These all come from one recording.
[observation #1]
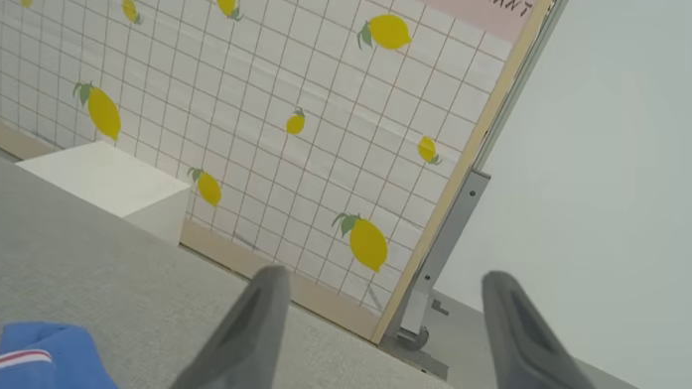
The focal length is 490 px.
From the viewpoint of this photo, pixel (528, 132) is 93.8 centimeters away.
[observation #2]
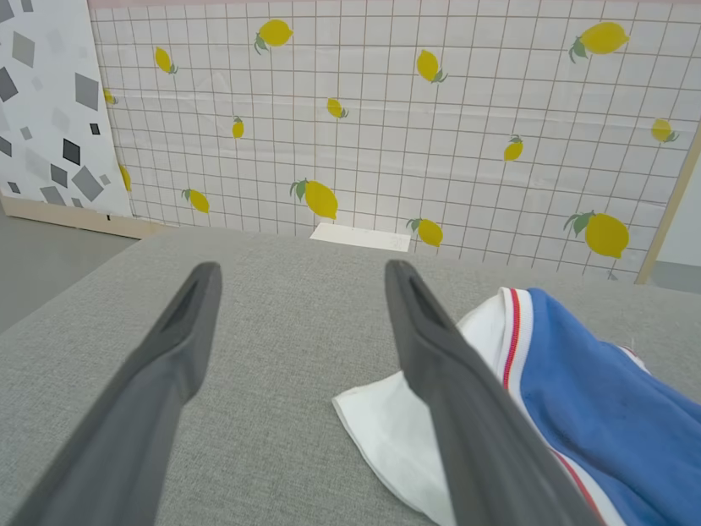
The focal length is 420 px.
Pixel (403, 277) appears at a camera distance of 10.0 centimeters.
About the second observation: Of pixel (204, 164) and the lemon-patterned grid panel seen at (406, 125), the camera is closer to the lemon-patterned grid panel seen at (406, 125).
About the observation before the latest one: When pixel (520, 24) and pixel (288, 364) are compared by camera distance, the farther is pixel (520, 24).
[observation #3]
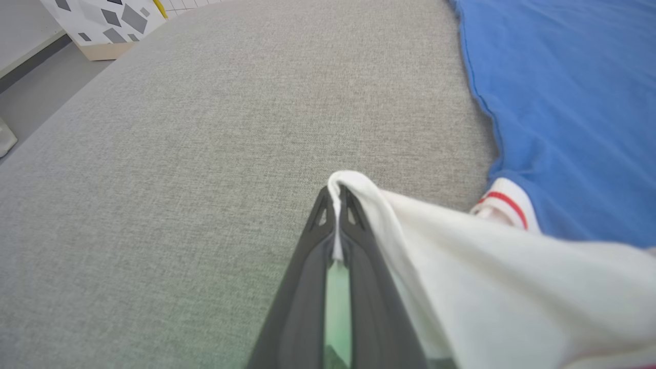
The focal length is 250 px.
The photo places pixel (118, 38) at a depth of 102.0 centimeters.
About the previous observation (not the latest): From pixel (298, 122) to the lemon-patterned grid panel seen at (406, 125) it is 23.3 centimeters.
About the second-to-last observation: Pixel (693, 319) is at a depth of 37.5 centimeters.
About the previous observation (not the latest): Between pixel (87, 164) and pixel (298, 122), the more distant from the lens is pixel (87, 164).
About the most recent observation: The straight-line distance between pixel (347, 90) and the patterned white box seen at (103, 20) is 133.7 centimeters.
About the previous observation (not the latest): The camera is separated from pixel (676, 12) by 69.5 centimeters.
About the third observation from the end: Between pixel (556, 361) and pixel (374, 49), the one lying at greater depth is pixel (374, 49).
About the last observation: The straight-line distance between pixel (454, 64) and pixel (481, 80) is 2.3 centimeters.
